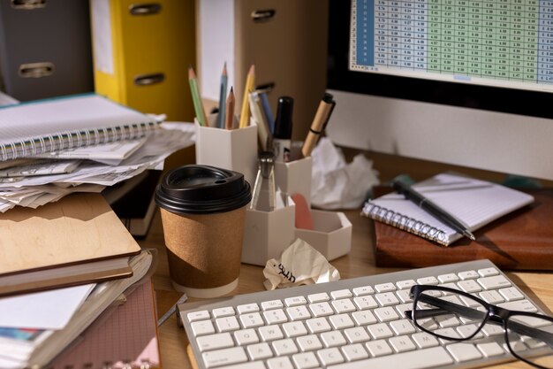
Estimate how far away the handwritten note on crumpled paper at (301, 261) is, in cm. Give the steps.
Edge pixels: (263, 283), (339, 273)
Real size across the view ~ 7.7 cm
Size in pixels = sqrt((339 - 263)**2 + (283 - 273)**2) = 77 px
Focal length ~ 720 px
Depth = focal length * real size / size in pixels = 720 * 7.7 / 77 = 72.0 cm
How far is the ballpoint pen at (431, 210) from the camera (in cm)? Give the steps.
Edge pixels: (393, 180), (474, 239)
Real size across the view ~ 11.6 cm
Size in pixels = sqrt((474 - 393)**2 + (239 - 180)**2) = 100 px
Depth = focal length * real size / size in pixels = 720 * 11.6 / 100 = 83.5 cm
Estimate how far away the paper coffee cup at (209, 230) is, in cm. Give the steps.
Edge pixels: (203, 165), (203, 298)
Real size across the view ~ 12.6 cm
Size in pixels = 298 - 165 = 133 px
Depth = focal length * real size / size in pixels = 720 * 12.6 / 133 = 68.2 cm
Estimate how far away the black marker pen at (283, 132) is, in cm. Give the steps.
Edge pixels: (286, 95), (280, 161)
Real size across the view ~ 7.3 cm
Size in pixels = sqrt((286 - 280)**2 + (161 - 95)**2) = 66 px
Depth = focal length * real size / size in pixels = 720 * 7.3 / 66 = 79.6 cm
